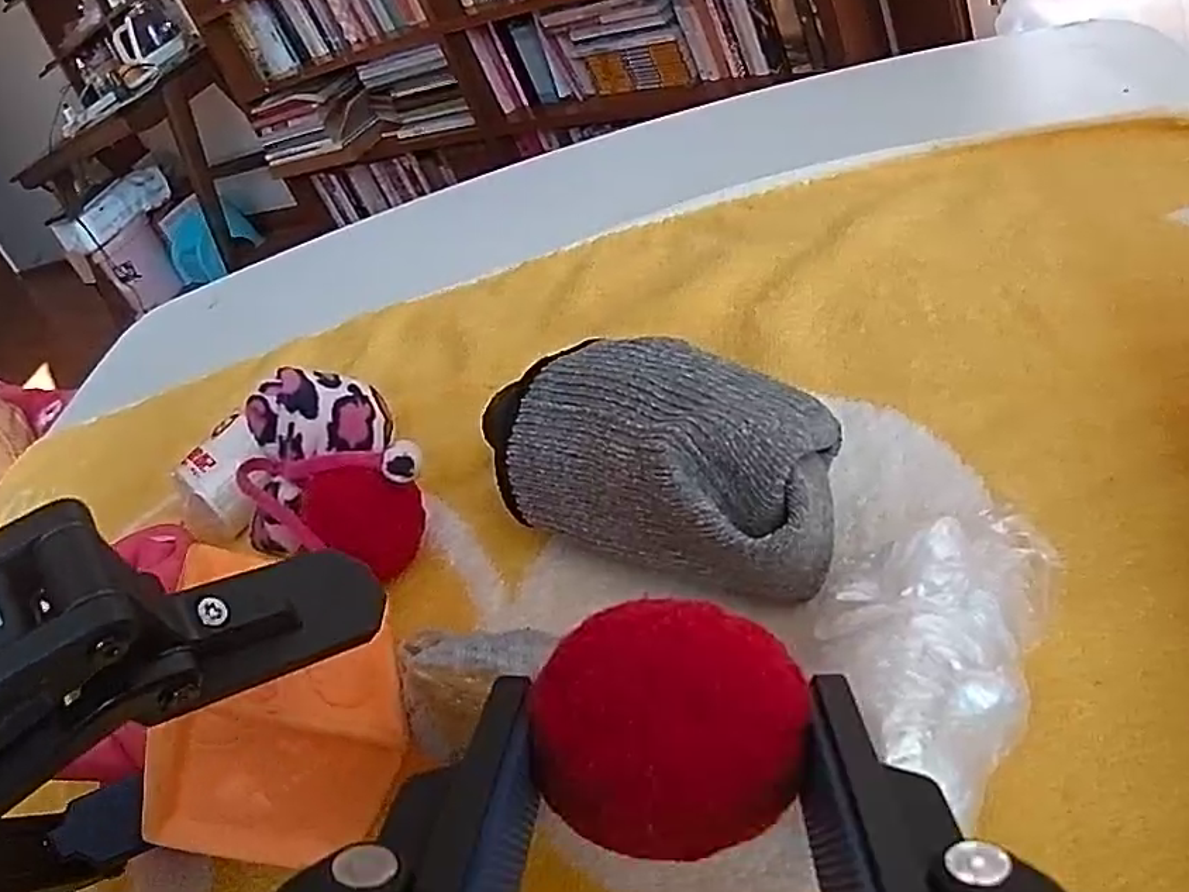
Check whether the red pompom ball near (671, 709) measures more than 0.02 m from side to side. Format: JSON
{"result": true}
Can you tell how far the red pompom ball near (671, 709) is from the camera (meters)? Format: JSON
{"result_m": 0.11}
